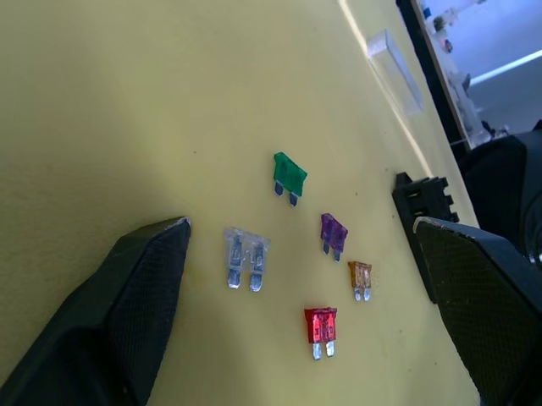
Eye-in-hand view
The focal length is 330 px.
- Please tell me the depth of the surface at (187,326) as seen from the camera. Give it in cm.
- Depth: 9.2 centimeters.
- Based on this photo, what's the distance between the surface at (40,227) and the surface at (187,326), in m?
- ~0.044 meters
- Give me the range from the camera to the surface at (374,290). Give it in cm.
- 18.7 centimeters from the camera.
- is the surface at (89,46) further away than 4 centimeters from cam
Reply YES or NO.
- YES.
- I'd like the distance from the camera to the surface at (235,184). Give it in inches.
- Roughly 4.8 inches from the viewpoint.
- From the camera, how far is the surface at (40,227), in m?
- About 0.072 meters.
